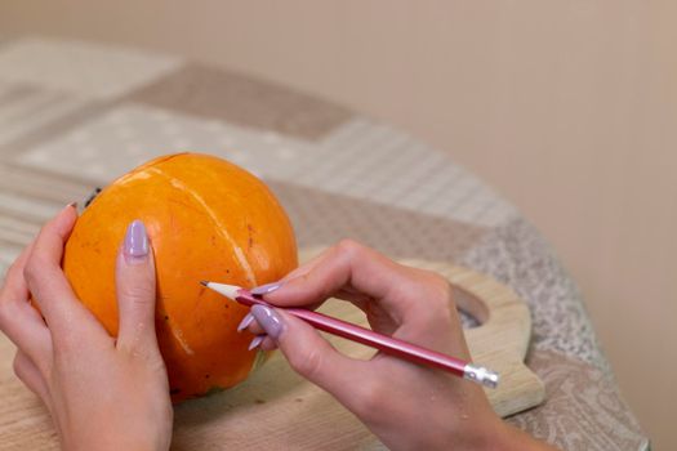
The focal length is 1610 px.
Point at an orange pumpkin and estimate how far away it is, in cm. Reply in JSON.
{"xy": [187, 254], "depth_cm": 92.2}
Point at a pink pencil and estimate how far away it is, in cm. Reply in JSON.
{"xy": [369, 336], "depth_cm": 84.4}
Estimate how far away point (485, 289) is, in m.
1.141
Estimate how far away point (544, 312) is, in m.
1.162
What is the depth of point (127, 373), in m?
0.887
